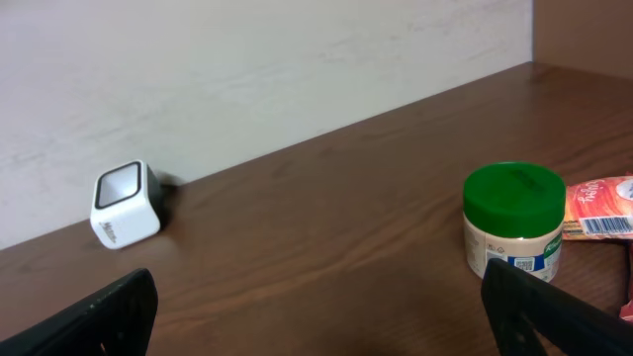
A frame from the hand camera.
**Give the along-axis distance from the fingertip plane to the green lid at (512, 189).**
about 13.7 cm

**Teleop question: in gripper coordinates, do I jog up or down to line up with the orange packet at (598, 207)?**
down

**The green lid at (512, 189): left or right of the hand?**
right

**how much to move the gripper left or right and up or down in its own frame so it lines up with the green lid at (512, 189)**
right: 14.4 cm / down: 3.4 cm

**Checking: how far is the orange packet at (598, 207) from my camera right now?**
about 25.2 cm

